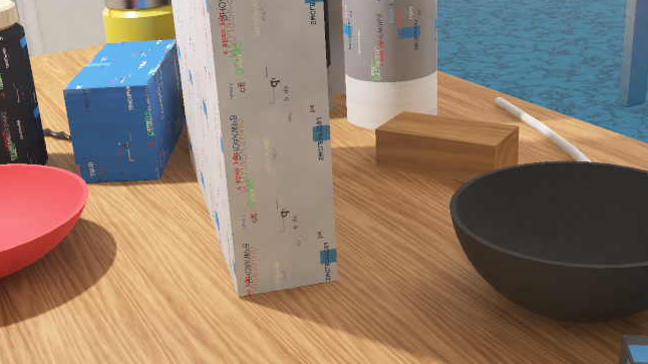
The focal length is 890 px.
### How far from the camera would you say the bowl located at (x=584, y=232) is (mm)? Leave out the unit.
496

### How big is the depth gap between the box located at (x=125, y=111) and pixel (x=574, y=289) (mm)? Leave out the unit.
229

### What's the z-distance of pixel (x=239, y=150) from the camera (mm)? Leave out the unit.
446

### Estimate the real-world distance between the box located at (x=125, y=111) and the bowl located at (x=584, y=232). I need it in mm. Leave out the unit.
322

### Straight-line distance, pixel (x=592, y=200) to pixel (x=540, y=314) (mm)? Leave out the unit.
97

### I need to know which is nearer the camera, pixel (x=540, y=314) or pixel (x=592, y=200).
pixel (x=540, y=314)

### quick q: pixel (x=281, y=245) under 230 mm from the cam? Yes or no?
no

